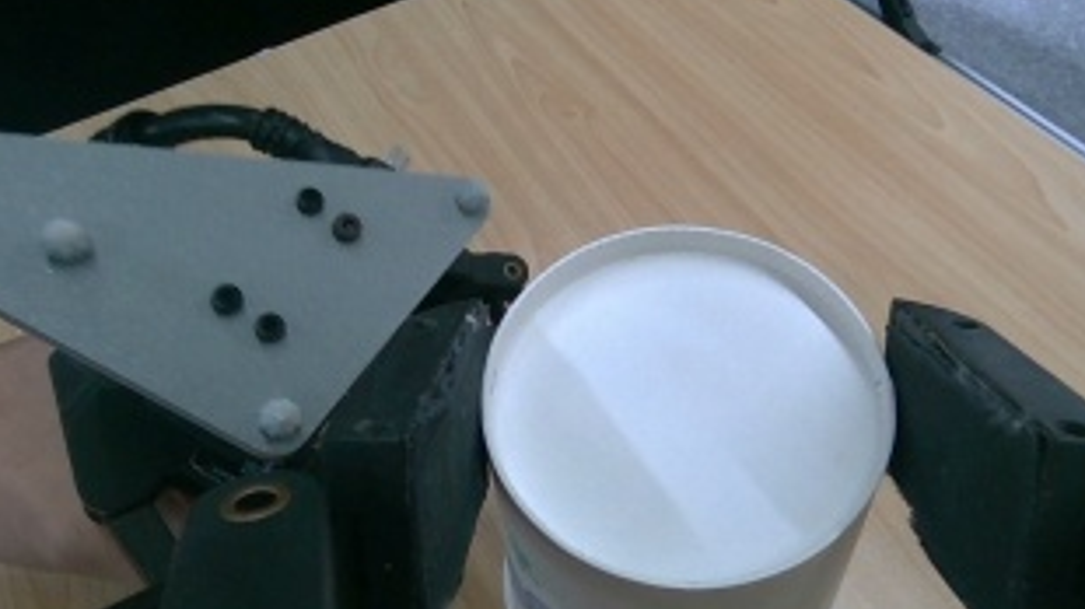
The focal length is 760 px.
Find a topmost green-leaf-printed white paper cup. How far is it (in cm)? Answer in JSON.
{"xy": [684, 418], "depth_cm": 8.7}
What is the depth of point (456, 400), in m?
0.081
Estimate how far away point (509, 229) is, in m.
0.383
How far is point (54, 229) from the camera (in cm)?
9.5
